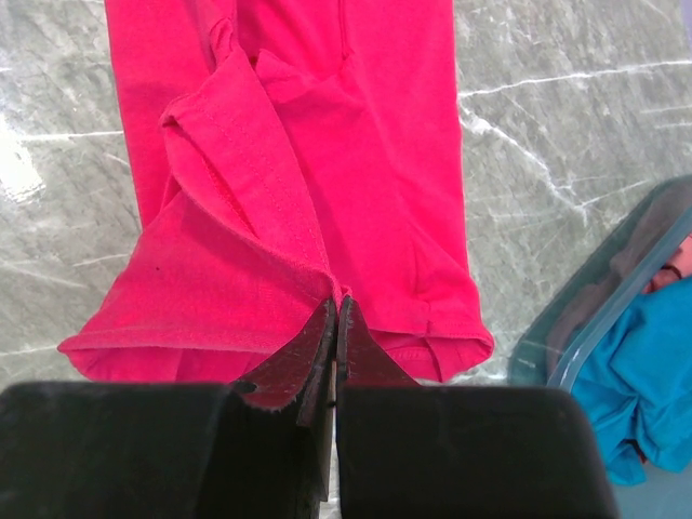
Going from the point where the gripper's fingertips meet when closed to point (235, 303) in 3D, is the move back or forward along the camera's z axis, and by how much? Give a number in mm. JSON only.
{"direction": "forward", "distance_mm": 83}

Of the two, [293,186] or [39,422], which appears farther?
[293,186]

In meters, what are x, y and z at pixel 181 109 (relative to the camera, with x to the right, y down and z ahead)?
(-0.084, -0.071, 0.204)

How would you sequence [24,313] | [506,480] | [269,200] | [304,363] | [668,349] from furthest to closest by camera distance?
[668,349], [24,313], [269,200], [304,363], [506,480]

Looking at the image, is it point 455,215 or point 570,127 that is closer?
point 455,215

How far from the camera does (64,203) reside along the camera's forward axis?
0.254 meters

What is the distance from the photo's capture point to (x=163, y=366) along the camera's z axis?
260 mm

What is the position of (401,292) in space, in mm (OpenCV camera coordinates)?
(35, 26, 322)

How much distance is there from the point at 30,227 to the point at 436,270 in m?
0.267

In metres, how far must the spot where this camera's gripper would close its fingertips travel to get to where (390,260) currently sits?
0.174

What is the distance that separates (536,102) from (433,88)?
11.1 cm

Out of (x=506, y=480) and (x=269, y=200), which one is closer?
(x=506, y=480)

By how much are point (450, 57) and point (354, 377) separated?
12.32 inches

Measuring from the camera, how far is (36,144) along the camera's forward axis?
0.246m

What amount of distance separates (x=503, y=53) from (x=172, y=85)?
262 mm

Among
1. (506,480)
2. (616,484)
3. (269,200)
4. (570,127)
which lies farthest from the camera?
(616,484)

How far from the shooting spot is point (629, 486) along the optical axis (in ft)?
1.367

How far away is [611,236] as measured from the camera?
1.355 ft

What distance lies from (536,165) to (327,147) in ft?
0.653

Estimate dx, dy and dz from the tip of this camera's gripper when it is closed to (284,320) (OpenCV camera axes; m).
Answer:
(-0.030, 0.014, 0.067)

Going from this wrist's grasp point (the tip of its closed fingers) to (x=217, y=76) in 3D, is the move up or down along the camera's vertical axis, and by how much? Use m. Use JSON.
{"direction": "up", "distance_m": 0.109}

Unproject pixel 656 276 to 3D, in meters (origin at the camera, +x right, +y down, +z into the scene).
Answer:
(0.248, 0.015, 0.346)

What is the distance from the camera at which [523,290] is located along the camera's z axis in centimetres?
38.7

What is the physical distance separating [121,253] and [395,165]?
0.196 metres

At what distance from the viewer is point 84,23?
249 millimetres

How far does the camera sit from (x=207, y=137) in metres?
0.208

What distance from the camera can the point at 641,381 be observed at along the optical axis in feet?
1.081
